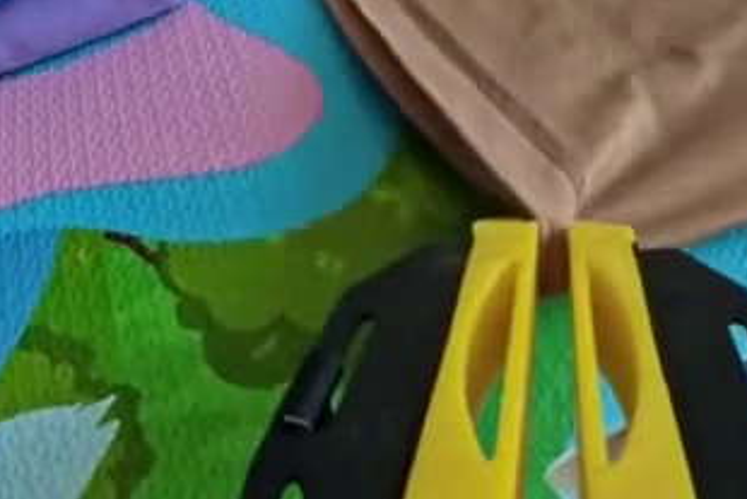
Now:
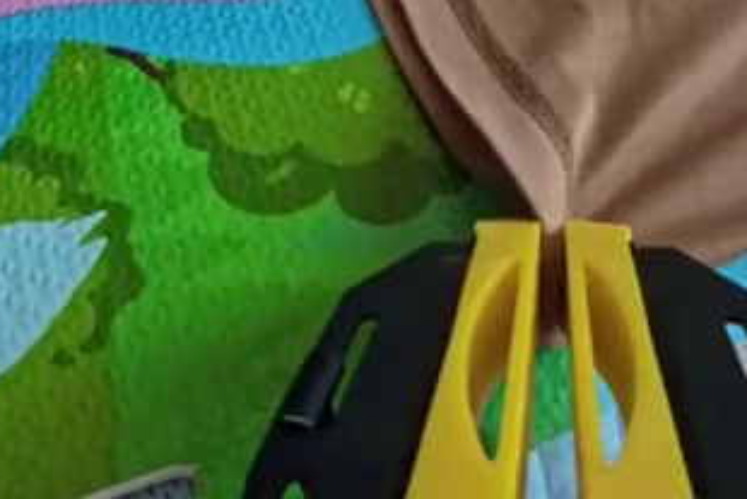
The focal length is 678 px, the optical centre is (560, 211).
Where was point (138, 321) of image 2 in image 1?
[152, 494]
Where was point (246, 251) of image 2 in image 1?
[241, 425]
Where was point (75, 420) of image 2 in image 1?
out of view
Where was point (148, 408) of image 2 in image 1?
out of view
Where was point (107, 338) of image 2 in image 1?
out of view
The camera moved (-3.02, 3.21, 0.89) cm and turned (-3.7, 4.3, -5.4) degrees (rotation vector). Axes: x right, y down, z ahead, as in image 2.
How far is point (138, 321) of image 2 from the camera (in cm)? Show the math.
In image 1: (152, 494)
Lens distortion: too large to triangulate
Depth by eye ≈ 15.6 cm
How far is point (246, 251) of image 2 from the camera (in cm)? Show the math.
In image 1: (241, 425)
Lens distortion: too large to triangulate
Depth by eye ≈ 17.5 cm
